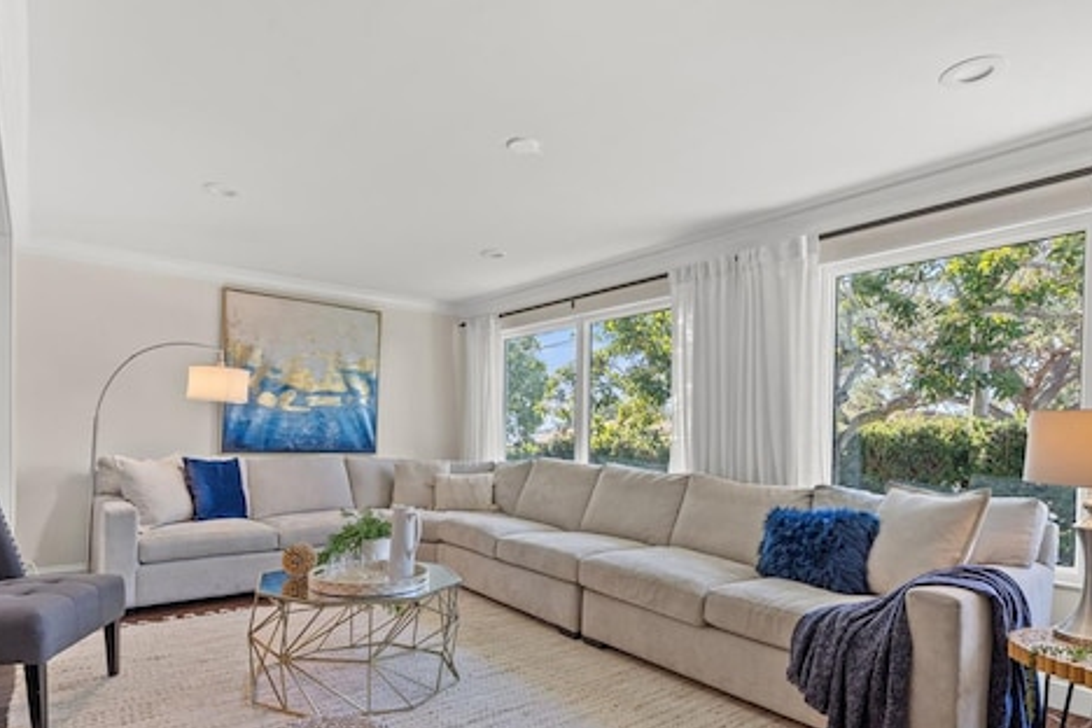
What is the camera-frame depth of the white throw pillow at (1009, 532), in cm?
266.4
